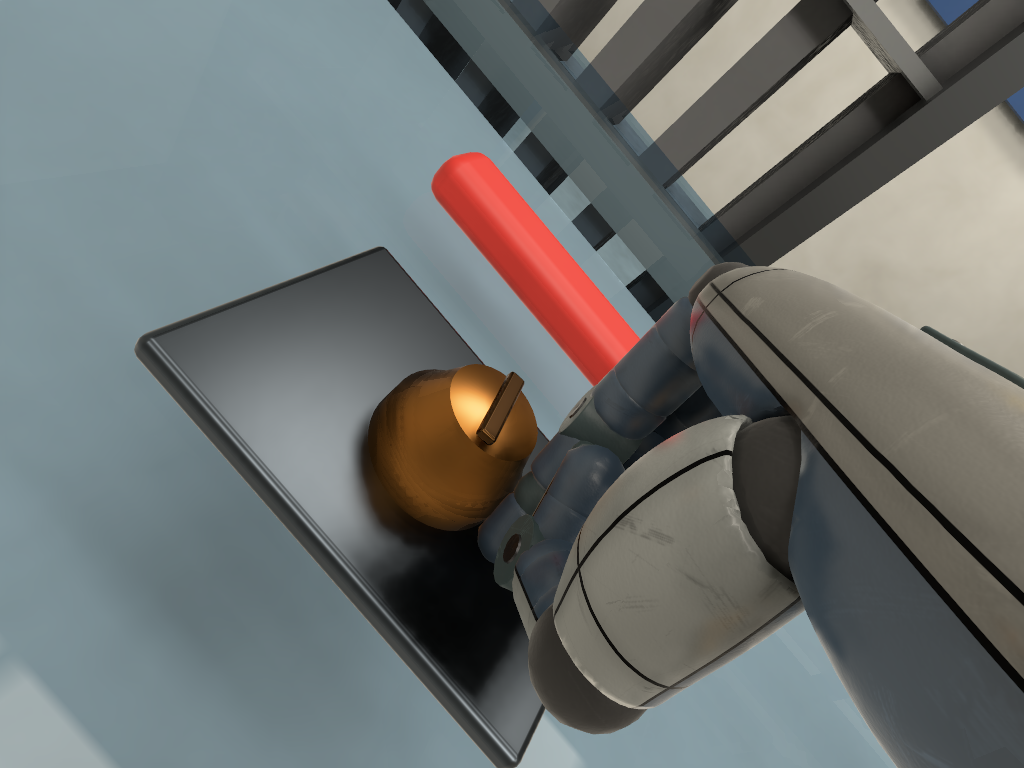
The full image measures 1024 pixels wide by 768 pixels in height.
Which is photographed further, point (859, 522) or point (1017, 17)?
point (1017, 17)

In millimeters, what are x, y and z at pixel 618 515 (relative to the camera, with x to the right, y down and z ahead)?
(15, 19, 88)

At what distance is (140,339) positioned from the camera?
13.4cm

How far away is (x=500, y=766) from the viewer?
0.140 metres

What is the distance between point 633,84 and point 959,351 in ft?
3.511

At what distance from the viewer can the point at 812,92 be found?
9.781ft

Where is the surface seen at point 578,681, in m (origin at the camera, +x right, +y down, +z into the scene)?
(0.010, 0.047, 0.096)

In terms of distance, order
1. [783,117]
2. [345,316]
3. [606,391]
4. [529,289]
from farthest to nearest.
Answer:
[783,117] > [529,289] > [345,316] > [606,391]

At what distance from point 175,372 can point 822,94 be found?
3.534 meters

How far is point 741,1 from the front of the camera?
2956mm

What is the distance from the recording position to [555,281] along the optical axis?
24.2 cm

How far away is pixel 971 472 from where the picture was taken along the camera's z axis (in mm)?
58

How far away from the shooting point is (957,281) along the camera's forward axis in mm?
3039

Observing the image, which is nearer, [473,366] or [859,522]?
[859,522]

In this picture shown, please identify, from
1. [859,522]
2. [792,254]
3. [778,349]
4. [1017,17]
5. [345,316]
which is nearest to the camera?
[859,522]

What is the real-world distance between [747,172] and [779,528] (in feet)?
11.769

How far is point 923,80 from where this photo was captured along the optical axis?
75.5 centimetres

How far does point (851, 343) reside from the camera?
8.1 centimetres

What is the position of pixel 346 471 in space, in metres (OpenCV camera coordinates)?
(-0.040, 0.021, 0.149)

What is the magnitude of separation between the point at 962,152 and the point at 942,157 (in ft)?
0.250

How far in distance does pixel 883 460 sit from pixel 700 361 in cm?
4.7

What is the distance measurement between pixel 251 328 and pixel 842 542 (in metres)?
0.137

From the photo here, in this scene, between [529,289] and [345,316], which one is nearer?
[345,316]
